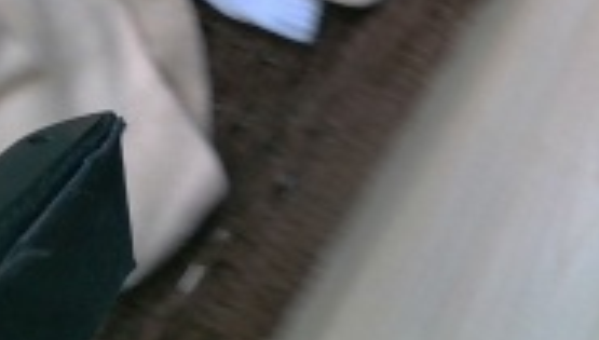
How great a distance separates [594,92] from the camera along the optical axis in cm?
27.8

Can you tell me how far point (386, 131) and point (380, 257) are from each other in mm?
114

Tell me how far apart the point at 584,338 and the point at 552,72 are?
0.339ft

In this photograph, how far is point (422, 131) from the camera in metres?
0.26

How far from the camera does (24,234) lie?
71 mm

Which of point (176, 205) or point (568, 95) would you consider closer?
point (176, 205)

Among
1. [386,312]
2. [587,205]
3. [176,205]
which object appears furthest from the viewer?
[587,205]

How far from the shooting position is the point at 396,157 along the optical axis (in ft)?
0.85

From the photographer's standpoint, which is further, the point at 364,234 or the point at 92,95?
the point at 364,234

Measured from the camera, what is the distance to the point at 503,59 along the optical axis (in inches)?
10.71

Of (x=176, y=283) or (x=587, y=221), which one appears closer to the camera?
(x=176, y=283)

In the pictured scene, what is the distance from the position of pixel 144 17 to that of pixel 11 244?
176mm

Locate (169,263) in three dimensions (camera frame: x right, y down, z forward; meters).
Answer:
(-0.041, 0.029, 0.234)

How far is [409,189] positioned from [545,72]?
0.08m

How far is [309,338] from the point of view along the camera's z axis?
0.24 m

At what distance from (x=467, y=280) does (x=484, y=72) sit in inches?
3.15

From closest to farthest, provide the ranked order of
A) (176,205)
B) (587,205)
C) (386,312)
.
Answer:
(176,205)
(386,312)
(587,205)

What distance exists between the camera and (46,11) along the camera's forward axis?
22.0 centimetres

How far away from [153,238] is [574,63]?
7.07 inches

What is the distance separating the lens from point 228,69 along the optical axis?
0.807ft

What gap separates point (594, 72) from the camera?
0.915 ft

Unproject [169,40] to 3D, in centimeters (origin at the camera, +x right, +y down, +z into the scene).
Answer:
(-4.3, -4.4, 23.6)

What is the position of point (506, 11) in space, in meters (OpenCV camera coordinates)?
(0.085, -0.065, 0.276)
